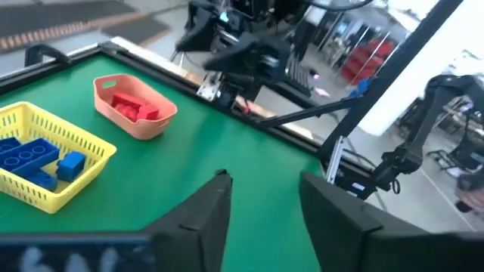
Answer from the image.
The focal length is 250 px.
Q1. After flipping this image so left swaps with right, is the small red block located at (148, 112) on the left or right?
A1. right

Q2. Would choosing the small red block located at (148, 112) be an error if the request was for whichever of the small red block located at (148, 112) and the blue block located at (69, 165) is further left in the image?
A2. yes

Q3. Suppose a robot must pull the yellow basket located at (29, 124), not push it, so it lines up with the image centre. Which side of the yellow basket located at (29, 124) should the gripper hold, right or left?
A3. right

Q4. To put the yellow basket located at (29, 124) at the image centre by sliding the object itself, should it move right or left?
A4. right

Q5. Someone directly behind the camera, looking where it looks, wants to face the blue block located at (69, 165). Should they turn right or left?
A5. left

